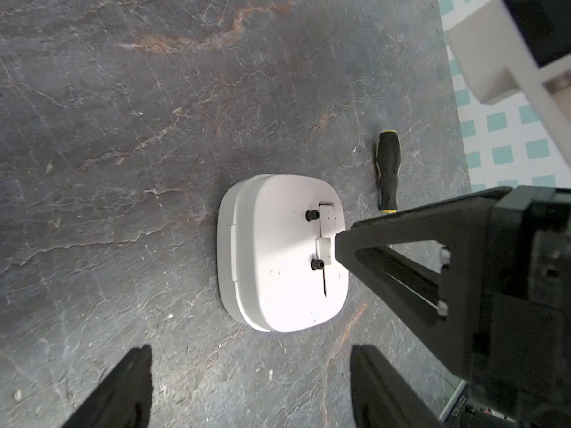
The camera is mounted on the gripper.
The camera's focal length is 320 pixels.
### Judging from the image, how far is point (414,219) from the alarm near (269,267)?
a: 7.8 cm b: 12.4 cm
a: 7.8 cm

### how far away is point (38,146) from the camera in this shot
a: 4.4 cm b: 13.0 cm c: 2.6 cm d: 7.6 cm
b: 13.0 cm

### Which lies at the greater depth: point (414,219) or the alarm near (269,267)?
a: point (414,219) b: the alarm near (269,267)
b: the alarm near (269,267)

### Need depth of point (560,133) from the camera.
a: 17.2 cm b: 12.1 cm
b: 12.1 cm

### Find the depth of point (326,44).
a: 31.0 cm b: 134.9 cm c: 281.3 cm d: 64.7 cm
a: 31.0 cm

### I'd like the distance from the camera to point (56,345).
a: 18.8 cm b: 26.5 cm c: 13.3 cm
c: 13.3 cm

### Say the depth of point (461,67).
a: 89.9 cm b: 48.1 cm c: 13.8 cm d: 25.8 cm
c: 13.8 cm

